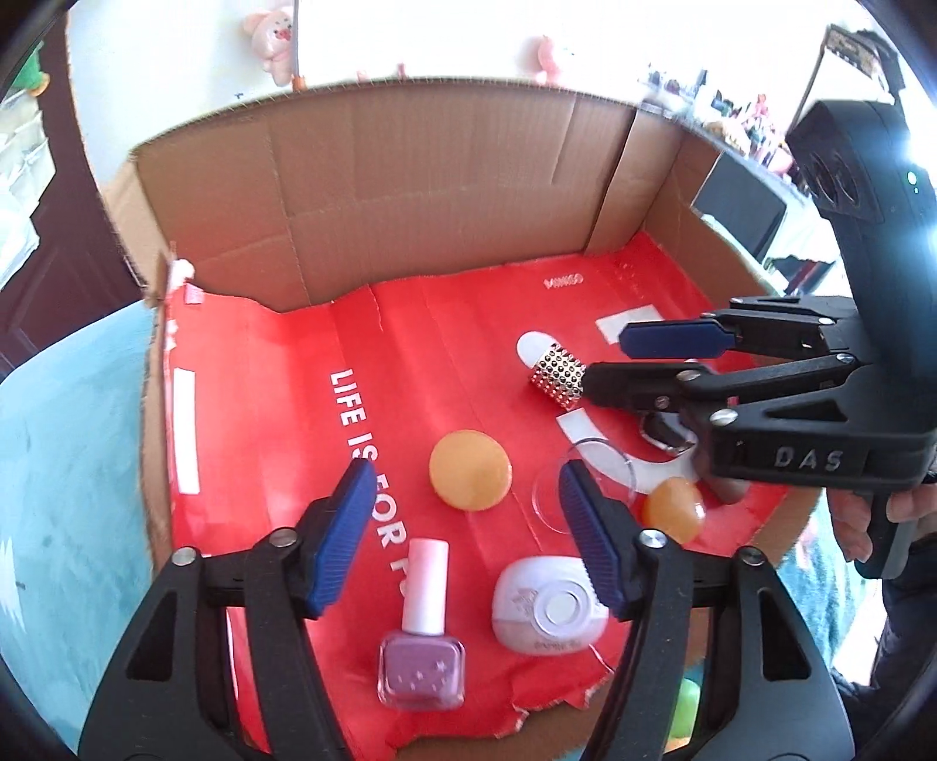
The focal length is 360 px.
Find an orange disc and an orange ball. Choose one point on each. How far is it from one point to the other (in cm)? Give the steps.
Orange disc: pixel (470, 479), depth ~ 15.1 cm
Orange ball: pixel (674, 510), depth ~ 15.6 cm
Gap across the image ~ 11.0 cm
Depth gap = 15.6 - 15.1 = 0.5 cm
Straight-line distance = sqrt(gap across the image**2 + depth gap**2) = sqrt(11.0**2 + 0.5**2) = 11.0 cm
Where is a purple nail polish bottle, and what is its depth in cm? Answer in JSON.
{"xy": [423, 633], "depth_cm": 11.5}
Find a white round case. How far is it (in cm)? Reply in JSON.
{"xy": [548, 609], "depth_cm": 11.9}
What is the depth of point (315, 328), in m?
0.21
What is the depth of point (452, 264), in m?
0.24
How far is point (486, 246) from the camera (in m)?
0.24
